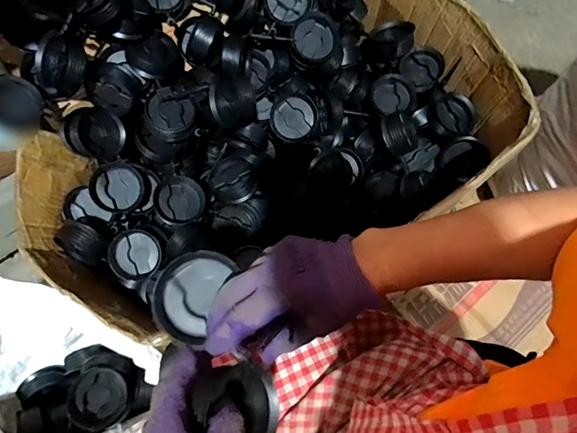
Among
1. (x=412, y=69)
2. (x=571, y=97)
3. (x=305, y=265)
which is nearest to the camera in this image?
(x=305, y=265)

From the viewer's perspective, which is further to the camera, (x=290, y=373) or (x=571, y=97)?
(x=571, y=97)

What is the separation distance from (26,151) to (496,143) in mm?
708

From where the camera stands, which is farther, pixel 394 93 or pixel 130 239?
pixel 394 93

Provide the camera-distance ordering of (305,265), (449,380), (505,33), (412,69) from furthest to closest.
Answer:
(505,33) → (412,69) → (449,380) → (305,265)

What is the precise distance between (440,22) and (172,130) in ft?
1.494

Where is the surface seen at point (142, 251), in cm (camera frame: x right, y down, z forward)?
(-22.7, 5.4, 61.1)

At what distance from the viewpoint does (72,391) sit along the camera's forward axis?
54.4 cm

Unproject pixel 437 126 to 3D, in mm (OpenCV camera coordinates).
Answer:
(246, -149, 649)

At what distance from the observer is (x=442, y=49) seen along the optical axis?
653mm

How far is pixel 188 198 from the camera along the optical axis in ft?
2.030

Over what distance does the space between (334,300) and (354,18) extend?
0.544 metres

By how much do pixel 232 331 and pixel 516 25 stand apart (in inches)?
42.93

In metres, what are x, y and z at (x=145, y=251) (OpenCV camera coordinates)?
(-0.220, 0.054, 0.604)

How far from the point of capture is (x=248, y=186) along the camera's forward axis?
2.057 feet

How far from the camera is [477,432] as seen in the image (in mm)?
209

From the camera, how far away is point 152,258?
0.603 metres

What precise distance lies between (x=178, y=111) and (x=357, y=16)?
34.9 centimetres

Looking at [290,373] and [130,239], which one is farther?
[130,239]

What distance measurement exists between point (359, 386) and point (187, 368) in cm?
18.3

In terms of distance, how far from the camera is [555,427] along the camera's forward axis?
0.174m

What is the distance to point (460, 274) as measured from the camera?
1.003ft

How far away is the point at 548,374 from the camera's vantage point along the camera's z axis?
210 millimetres
